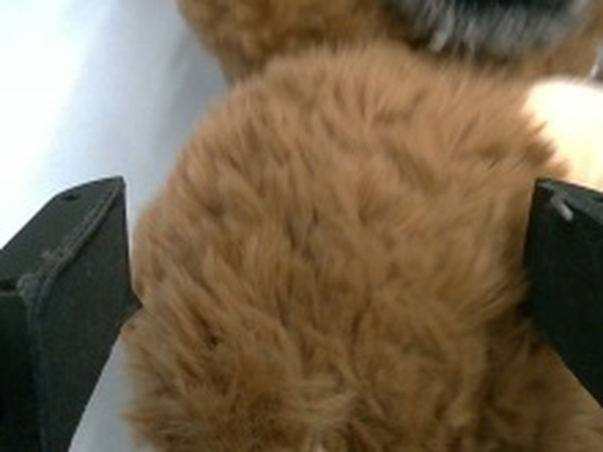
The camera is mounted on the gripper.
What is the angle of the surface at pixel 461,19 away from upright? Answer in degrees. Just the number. 48
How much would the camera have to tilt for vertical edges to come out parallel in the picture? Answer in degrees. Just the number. 64
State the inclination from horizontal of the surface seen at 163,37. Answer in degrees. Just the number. 0
